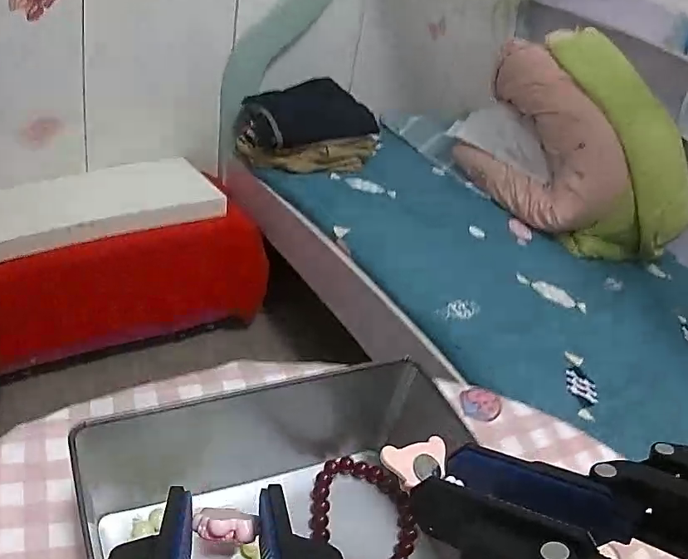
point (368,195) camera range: 124.7 cm
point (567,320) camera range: 98.8 cm
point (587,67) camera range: 123.5 cm
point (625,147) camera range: 118.5 cm
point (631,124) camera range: 119.7 cm
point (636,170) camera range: 118.5 cm
